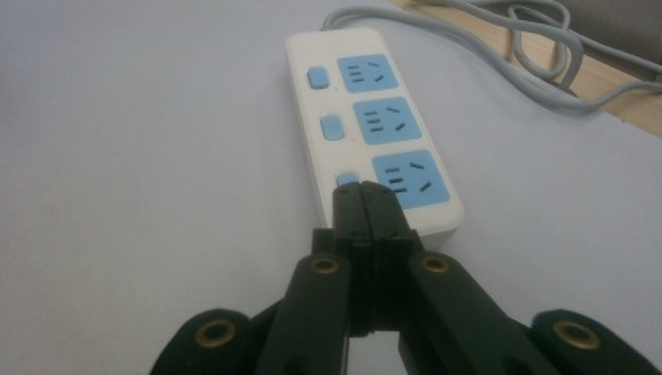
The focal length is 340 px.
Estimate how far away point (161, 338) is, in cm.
16.3
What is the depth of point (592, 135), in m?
0.25
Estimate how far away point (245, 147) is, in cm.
22.5
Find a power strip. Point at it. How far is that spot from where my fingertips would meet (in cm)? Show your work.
Where the fingertips would meet: at (357, 207), depth ≈ 11.2 cm
Power strip: at (366, 136), depth ≈ 19.5 cm
Forward = object depth − fingertip depth = 19.5 − 11.2 = 8.3 cm
Right of the fingertips ≈ 1.2 cm
Down from the fingertips ≈ -3.6 cm
Distance = √(forward² + right² + down²) = √(8.3² + 1.2² + (-3.6)²) = 9.1 cm
